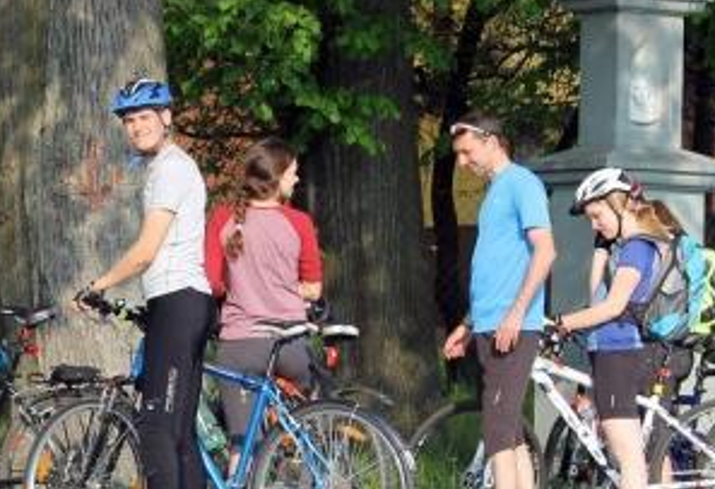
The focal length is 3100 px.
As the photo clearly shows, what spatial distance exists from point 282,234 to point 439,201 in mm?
13682

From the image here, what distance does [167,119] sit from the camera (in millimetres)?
12332

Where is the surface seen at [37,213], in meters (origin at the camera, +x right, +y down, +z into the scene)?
(-1.45, -0.14, 14.09)

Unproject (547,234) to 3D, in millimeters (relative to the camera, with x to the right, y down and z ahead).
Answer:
(786, -40, 12828)

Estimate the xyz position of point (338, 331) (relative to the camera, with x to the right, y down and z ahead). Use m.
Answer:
(-0.08, 0.36, 12.89)

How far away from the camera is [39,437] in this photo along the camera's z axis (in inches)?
497

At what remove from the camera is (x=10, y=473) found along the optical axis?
42.8 ft

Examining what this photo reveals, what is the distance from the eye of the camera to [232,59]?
1794 cm

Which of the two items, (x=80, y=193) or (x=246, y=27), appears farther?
(x=246, y=27)

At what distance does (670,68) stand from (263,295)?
360cm

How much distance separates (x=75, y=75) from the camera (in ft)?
46.0

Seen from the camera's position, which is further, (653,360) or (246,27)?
(246,27)

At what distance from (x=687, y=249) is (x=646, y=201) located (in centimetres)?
51

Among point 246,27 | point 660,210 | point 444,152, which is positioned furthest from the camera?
point 444,152

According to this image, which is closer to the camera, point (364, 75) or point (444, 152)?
point (364, 75)

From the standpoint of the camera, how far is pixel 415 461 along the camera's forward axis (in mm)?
12942

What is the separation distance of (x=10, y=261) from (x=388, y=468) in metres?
3.18

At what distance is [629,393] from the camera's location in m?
13.3

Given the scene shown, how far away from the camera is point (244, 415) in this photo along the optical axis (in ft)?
41.7

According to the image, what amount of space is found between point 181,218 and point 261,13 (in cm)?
536

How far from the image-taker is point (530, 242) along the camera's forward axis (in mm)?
12837

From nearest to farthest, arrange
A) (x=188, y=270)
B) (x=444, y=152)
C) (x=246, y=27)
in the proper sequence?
1. (x=188, y=270)
2. (x=246, y=27)
3. (x=444, y=152)

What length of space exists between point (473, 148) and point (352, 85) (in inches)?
221
